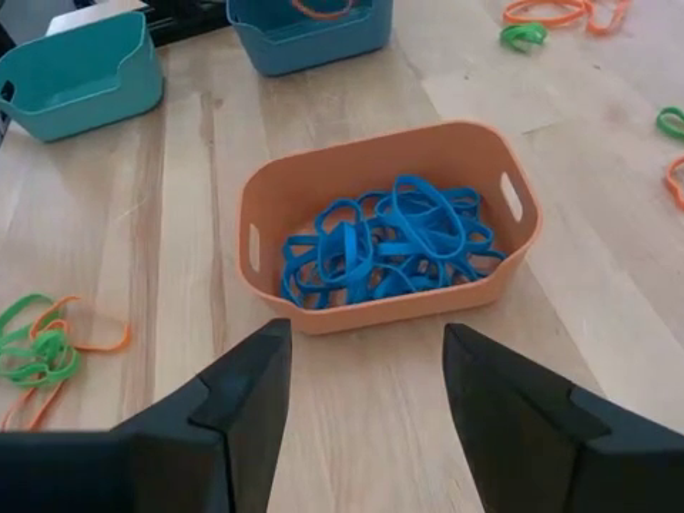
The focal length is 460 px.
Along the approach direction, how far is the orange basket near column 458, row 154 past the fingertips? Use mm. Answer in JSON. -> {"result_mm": 192}
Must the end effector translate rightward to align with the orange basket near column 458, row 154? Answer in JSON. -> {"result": true}
